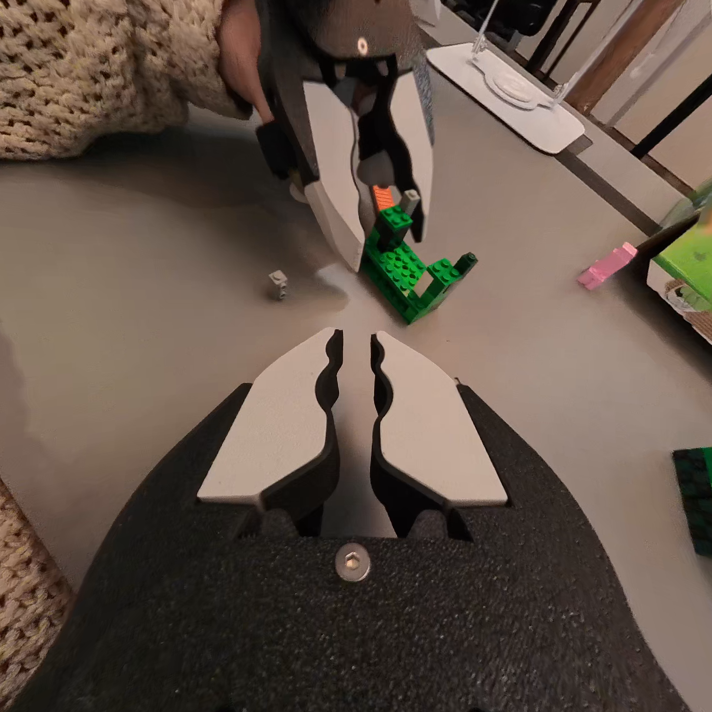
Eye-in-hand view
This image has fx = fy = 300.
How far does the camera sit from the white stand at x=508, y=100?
40.1 cm
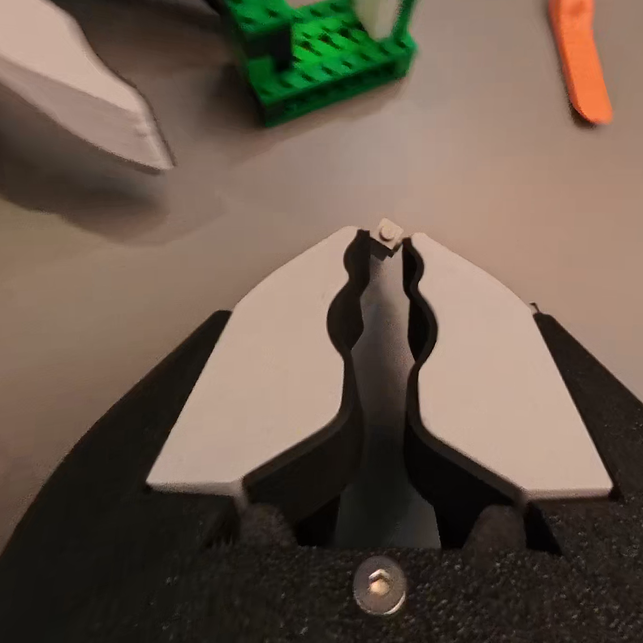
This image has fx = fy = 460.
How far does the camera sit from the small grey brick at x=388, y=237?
13.6 cm
